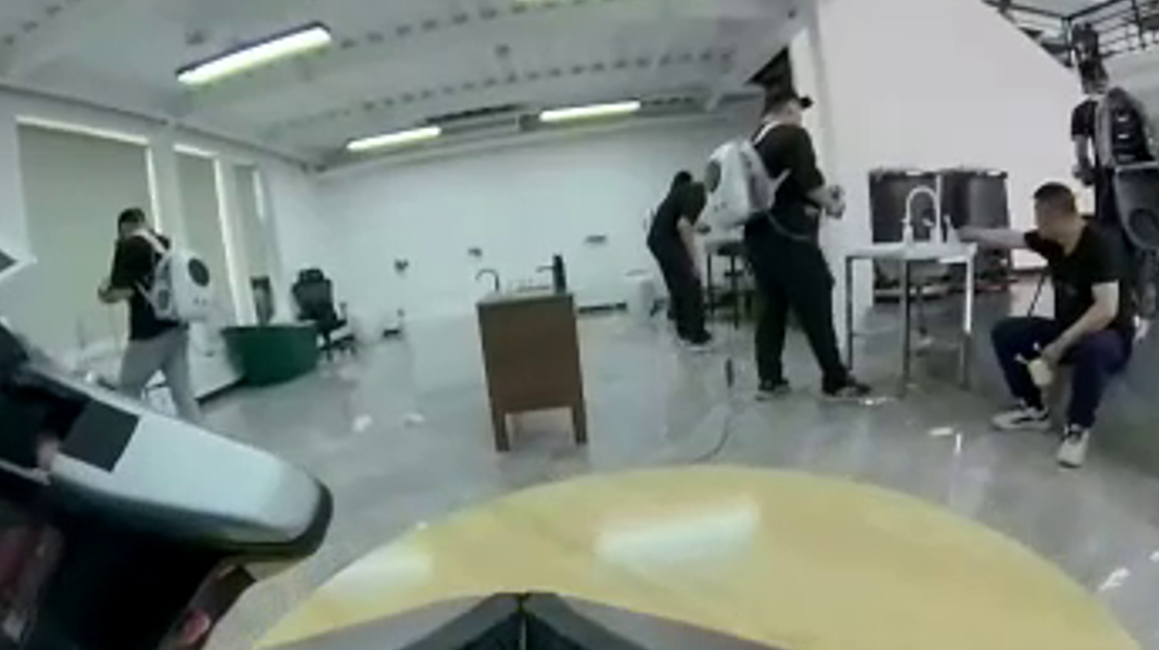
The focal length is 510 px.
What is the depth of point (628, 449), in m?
2.331
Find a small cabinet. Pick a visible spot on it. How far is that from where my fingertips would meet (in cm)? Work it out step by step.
Where the fingertips would meet: pixel (492, 594), depth ~ 10.7 cm
Small cabinet: pixel (530, 368), depth ~ 236.0 cm
Forward = object depth - fingertip depth = 236.0 - 10.7 = 225.3 cm
Right of the fingertips ~ 4.0 cm
Down from the fingertips ~ 1.4 cm
Distance = sqrt(forward**2 + right**2 + down**2) = sqrt(225.3**2 + 4.0**2 + 1.4**2) = 225.3 cm
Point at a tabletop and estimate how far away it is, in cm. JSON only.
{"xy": [897, 570], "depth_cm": 29.9}
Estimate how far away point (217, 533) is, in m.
0.125
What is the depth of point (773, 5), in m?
3.365
